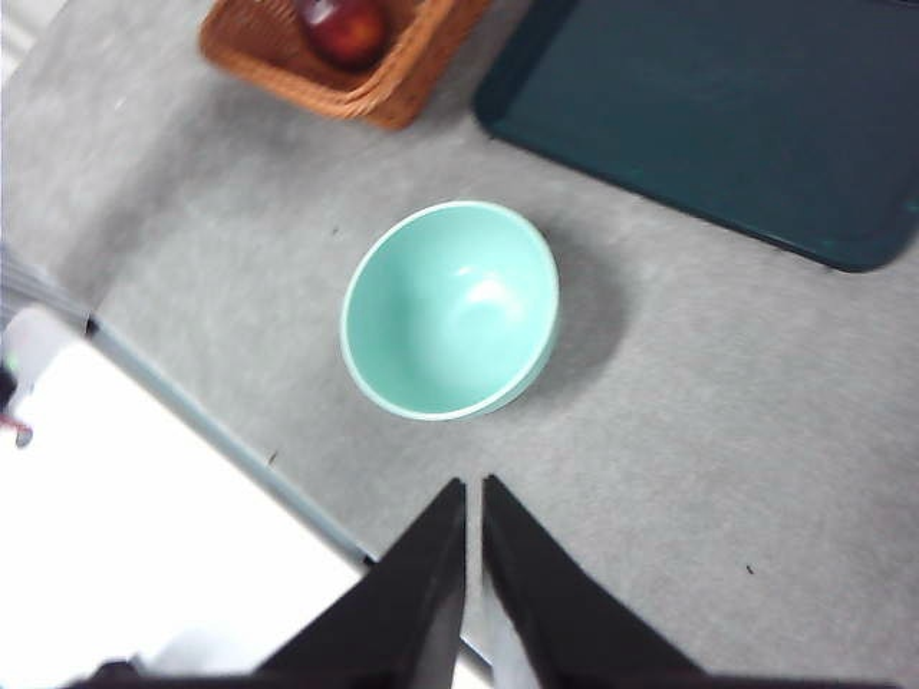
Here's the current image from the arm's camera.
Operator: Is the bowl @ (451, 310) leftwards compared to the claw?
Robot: yes
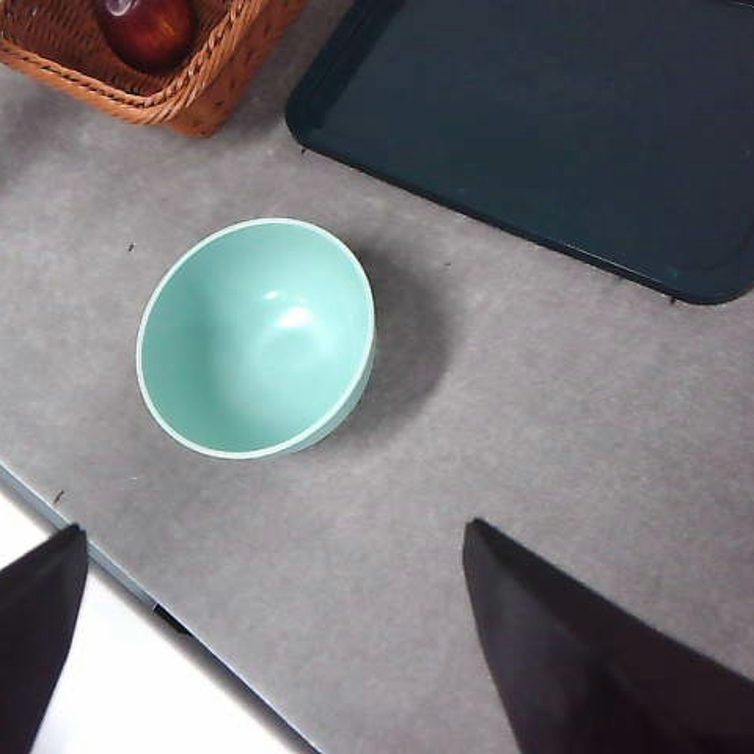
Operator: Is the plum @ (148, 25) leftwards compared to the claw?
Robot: yes
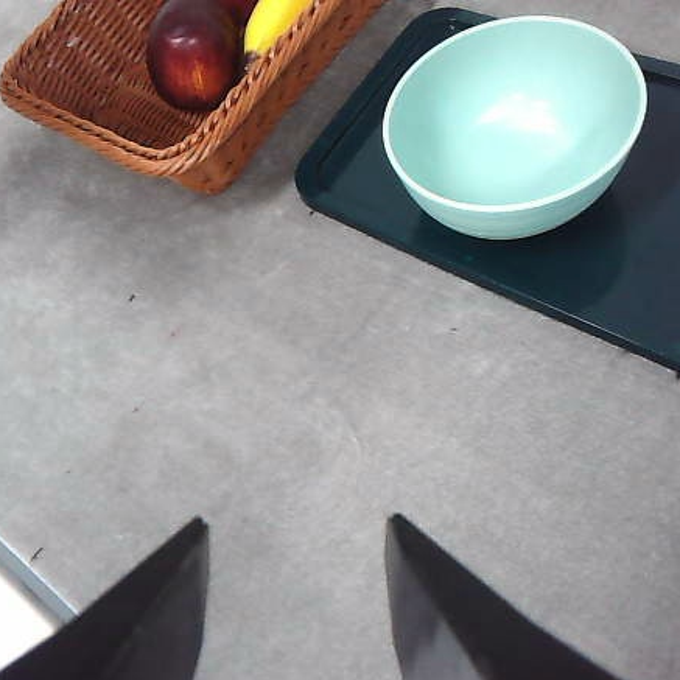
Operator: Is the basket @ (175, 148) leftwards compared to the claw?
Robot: yes
